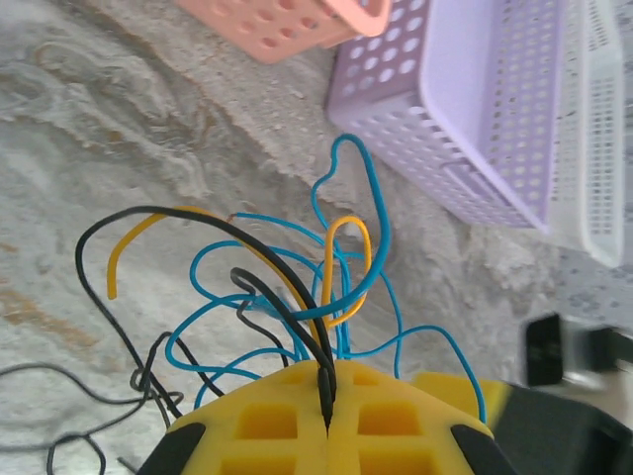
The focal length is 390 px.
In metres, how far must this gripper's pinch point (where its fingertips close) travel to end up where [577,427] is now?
0.114

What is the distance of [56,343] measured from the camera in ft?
0.514

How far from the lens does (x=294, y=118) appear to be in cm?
25.1

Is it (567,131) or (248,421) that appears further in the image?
(567,131)

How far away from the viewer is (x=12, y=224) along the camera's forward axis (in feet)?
0.482

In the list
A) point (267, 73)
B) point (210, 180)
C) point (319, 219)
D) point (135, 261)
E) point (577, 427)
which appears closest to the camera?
point (577, 427)

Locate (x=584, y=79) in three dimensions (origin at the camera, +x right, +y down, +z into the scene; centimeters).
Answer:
(27.4, -16.5, 40.0)

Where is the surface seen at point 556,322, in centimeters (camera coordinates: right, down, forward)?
(13.3, 4.8, 21.8)

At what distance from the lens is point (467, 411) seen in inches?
5.91

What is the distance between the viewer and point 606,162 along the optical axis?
58.5 cm

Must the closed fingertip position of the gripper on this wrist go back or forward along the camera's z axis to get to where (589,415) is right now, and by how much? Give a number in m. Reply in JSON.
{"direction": "forward", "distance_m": 0.054}

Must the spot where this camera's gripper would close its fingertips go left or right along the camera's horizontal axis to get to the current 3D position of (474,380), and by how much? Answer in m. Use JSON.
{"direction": "right", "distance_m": 0.060}

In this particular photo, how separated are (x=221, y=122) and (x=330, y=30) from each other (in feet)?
0.248

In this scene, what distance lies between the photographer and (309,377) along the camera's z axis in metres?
0.081

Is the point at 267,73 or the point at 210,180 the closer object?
the point at 210,180

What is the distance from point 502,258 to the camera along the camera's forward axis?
1.677ft

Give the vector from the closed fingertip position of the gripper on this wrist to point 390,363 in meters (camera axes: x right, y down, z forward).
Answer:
(0.056, 0.070, 0.232)

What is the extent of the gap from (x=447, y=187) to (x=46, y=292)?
11.31 inches

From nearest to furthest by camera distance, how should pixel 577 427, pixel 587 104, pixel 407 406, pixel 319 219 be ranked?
1. pixel 407 406
2. pixel 577 427
3. pixel 319 219
4. pixel 587 104

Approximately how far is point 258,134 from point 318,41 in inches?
2.48

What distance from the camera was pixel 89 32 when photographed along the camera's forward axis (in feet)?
0.546

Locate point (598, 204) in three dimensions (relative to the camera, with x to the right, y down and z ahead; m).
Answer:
(0.421, -0.051, 0.583)

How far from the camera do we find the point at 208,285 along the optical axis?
8.11 inches

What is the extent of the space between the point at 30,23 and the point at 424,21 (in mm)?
189

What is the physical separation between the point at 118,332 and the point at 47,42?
125 millimetres

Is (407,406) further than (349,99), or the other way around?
(349,99)

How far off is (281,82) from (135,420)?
20.3 centimetres
